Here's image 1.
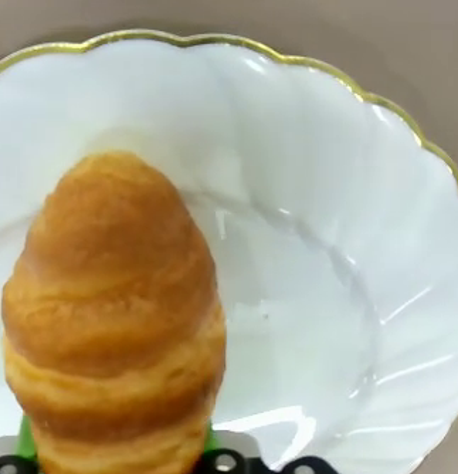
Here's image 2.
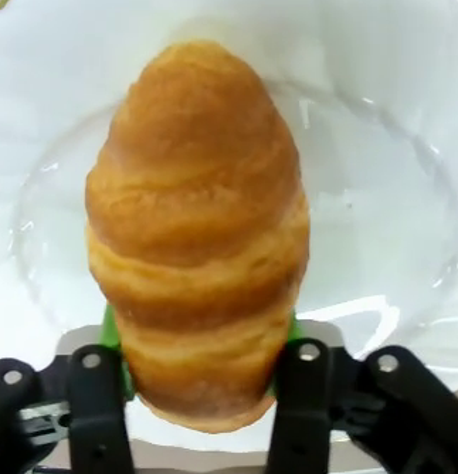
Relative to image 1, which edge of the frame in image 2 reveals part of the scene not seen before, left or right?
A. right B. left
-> B
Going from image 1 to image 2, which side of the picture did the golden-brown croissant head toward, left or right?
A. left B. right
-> B
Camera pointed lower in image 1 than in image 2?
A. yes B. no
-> B
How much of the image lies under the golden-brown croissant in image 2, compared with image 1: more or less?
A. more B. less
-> A
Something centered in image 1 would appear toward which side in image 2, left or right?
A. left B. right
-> B
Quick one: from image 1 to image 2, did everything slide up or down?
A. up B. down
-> A
